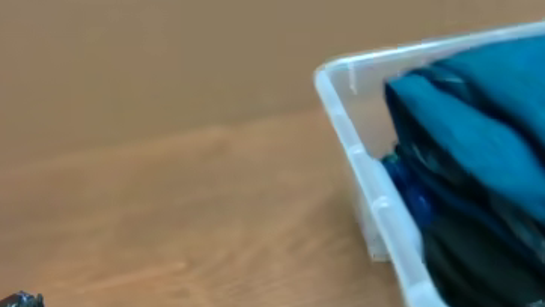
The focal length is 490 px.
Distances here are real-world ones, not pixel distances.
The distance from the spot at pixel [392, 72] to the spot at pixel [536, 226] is 19.4 cm.
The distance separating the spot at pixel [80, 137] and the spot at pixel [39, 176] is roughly 7.2 cm.
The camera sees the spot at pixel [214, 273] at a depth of 40.1 cm.
